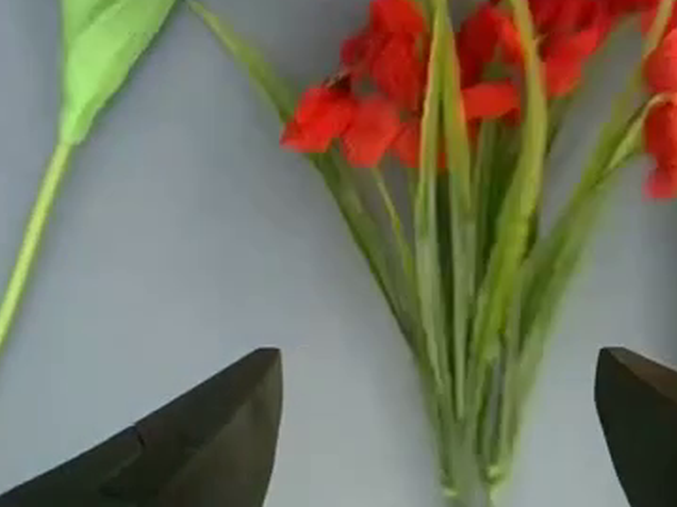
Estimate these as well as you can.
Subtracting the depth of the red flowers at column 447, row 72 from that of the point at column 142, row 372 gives seven centimetres.
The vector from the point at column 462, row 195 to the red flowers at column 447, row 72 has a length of three centimetres.
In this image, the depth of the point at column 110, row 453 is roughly seven centimetres.
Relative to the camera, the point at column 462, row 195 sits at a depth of fifteen centimetres.
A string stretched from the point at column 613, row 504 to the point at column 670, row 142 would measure thirteen centimetres.
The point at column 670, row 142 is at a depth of fourteen centimetres.
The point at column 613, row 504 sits twenty centimetres from the camera.
